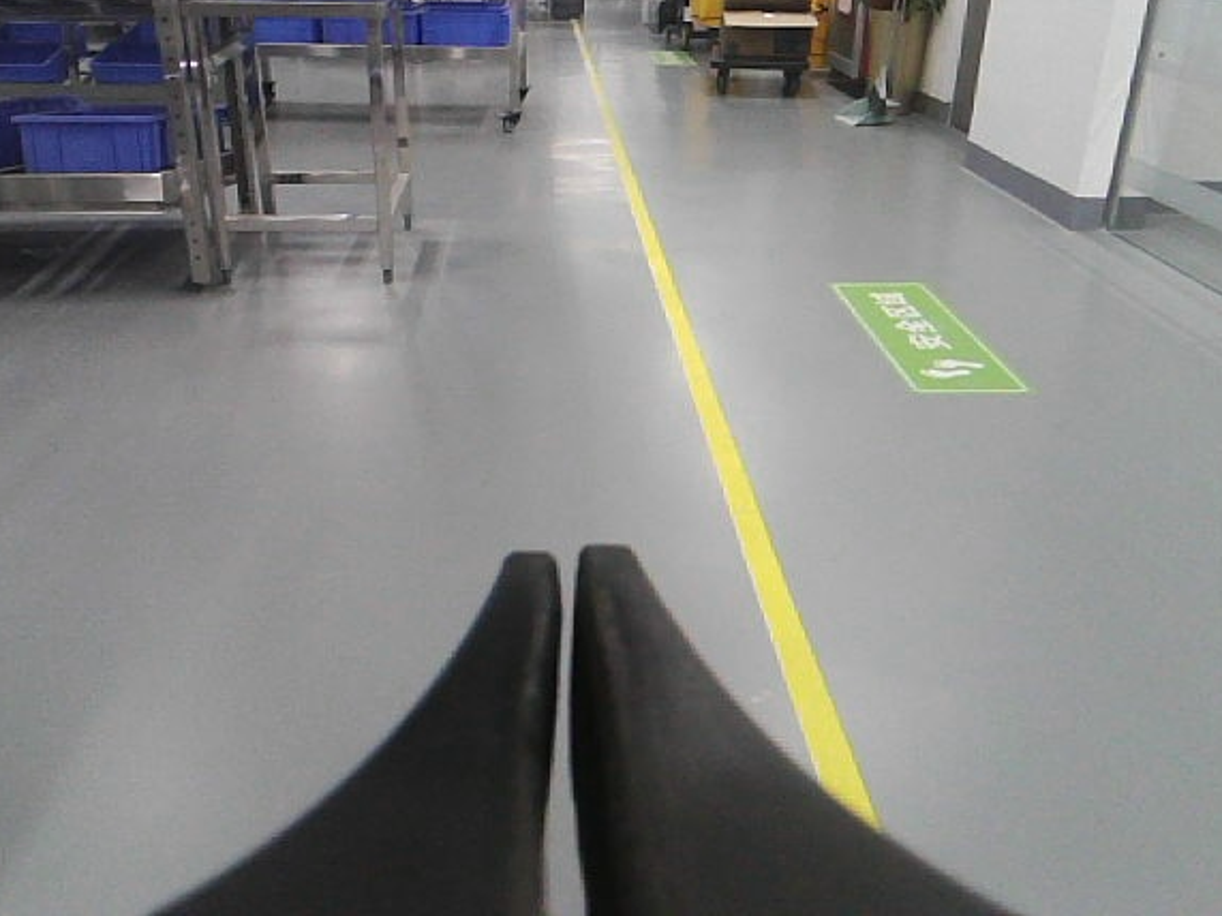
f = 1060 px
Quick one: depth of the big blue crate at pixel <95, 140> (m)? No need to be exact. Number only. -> 2.7
